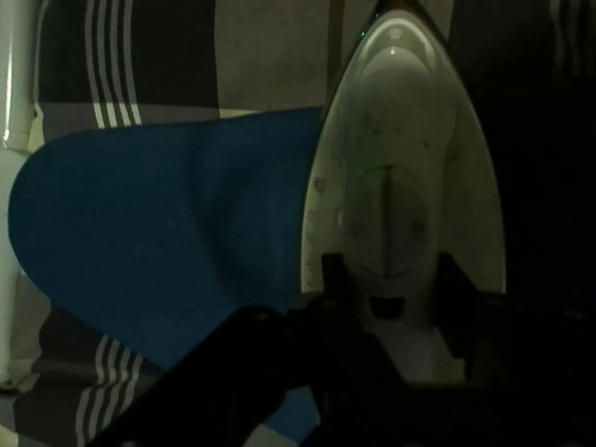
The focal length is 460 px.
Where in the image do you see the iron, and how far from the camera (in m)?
(397,112), 0.153 m

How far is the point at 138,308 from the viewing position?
0.323m

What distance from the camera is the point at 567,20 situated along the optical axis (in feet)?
0.871

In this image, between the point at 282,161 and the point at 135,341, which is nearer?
the point at 282,161

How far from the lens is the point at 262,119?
28.7 cm

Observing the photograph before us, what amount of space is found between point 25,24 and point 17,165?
0.113m

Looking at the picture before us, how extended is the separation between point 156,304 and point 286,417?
4.68 inches

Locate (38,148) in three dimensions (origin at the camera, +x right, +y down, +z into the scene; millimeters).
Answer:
(-186, -54, 331)

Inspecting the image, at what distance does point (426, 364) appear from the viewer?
0.155 meters

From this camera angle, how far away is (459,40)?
0.270 meters

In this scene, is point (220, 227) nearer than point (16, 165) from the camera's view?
Yes

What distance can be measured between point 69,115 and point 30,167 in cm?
4.7

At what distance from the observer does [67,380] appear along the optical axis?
0.355 metres

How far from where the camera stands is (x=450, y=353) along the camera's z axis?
14.3 cm

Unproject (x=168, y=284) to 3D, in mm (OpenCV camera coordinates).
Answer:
(-88, 42, 313)

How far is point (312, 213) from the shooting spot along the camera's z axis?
0.600 ft

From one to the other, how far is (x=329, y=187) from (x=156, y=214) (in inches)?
6.63
